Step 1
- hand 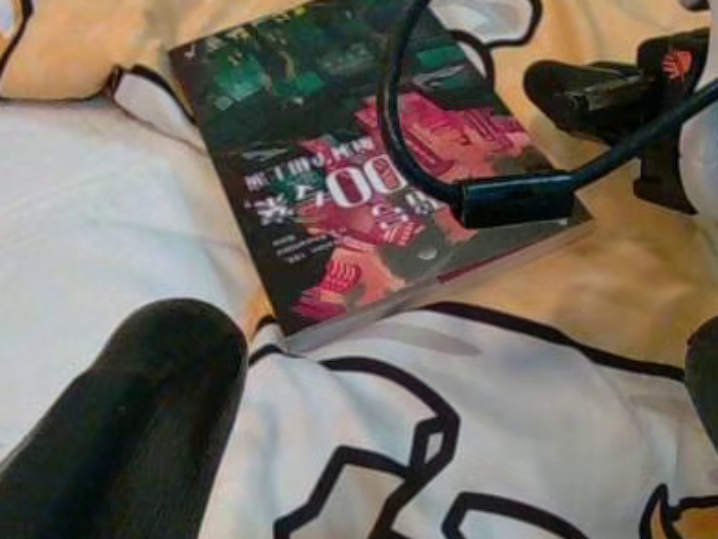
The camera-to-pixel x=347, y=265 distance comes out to 31 cm.
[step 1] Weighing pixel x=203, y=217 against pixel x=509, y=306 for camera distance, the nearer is pixel x=509, y=306.
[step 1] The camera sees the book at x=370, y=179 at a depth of 34 cm.
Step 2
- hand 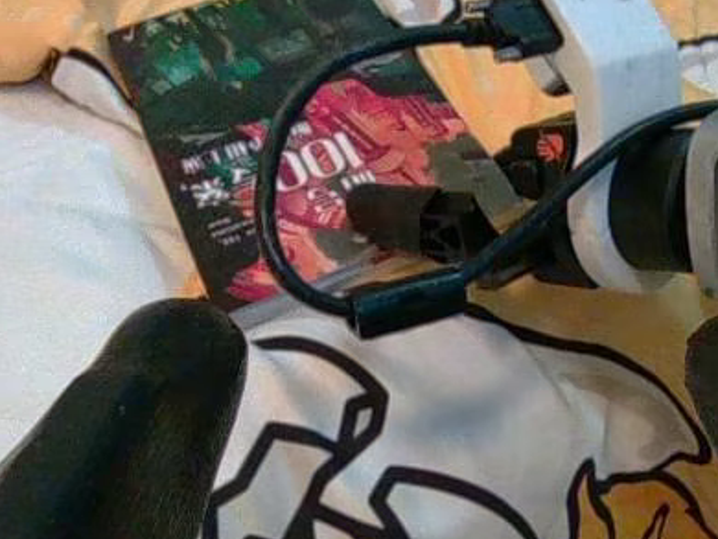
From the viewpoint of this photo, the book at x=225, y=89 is 37 cm away.
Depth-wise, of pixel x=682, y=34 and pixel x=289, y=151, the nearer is pixel x=289, y=151.
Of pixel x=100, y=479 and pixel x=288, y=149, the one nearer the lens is pixel x=100, y=479.
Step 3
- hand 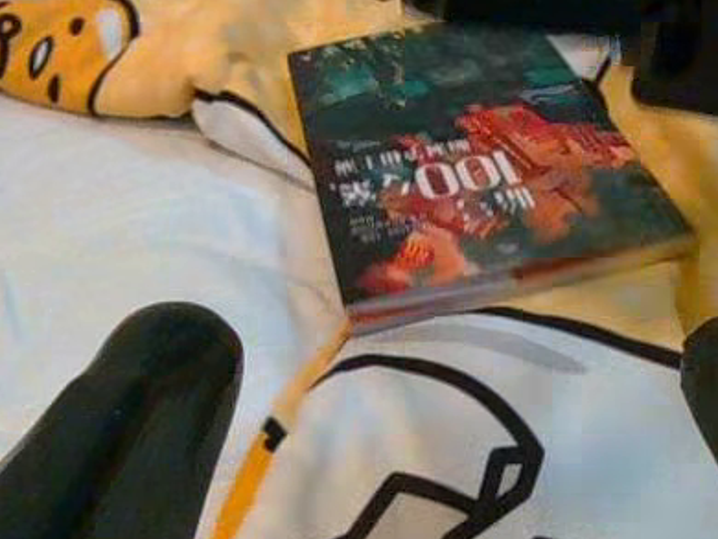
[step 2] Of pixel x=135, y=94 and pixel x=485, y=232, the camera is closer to pixel x=485, y=232.
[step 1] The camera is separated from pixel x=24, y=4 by 44 cm.
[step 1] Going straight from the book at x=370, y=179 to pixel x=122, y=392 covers 27 cm.
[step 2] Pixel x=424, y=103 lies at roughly 36 cm from the camera.
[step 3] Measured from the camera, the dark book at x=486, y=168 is 33 cm away.
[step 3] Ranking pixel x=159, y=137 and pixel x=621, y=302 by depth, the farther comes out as pixel x=159, y=137.
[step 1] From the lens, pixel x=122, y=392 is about 7 cm away.
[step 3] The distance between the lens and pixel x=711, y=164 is 30 cm.
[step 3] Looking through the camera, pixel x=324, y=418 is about 25 cm away.
